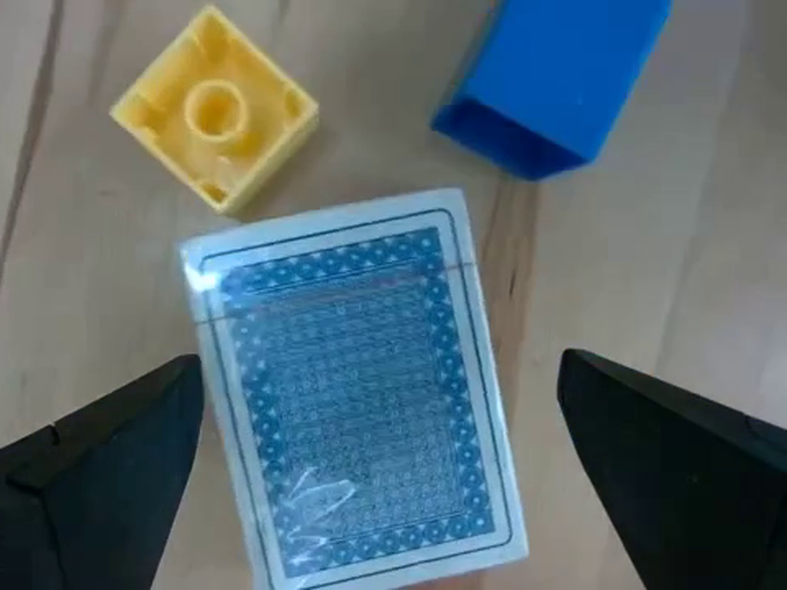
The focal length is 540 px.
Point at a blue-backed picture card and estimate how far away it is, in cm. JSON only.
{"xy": [346, 385], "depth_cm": 11.5}
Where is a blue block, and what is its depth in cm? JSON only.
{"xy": [561, 82], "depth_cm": 11.1}
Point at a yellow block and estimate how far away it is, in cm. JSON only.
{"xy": [215, 107], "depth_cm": 11.6}
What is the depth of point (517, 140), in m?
0.124
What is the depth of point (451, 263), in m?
0.115
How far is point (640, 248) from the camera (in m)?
0.146
